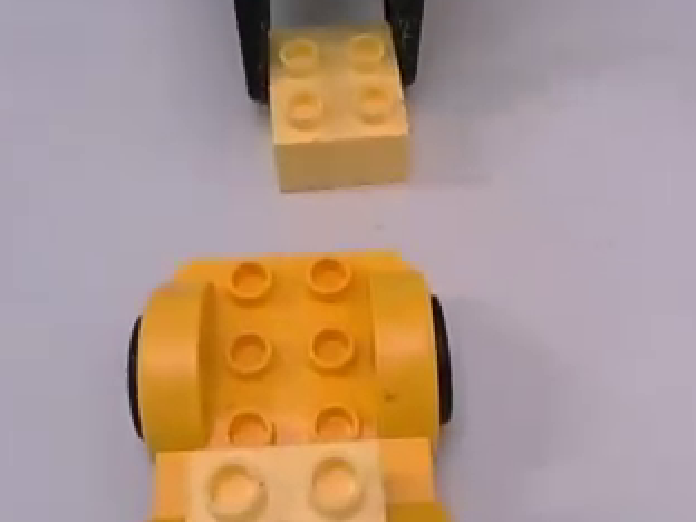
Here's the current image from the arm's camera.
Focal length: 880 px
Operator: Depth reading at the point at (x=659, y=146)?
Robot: 221 millimeters
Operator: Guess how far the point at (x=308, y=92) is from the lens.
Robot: 208 millimeters
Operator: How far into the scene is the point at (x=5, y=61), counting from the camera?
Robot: 243 millimeters
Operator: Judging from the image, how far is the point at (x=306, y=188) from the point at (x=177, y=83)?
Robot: 51 millimeters
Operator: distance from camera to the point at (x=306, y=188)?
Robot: 217 millimeters
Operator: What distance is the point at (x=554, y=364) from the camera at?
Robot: 192 millimeters
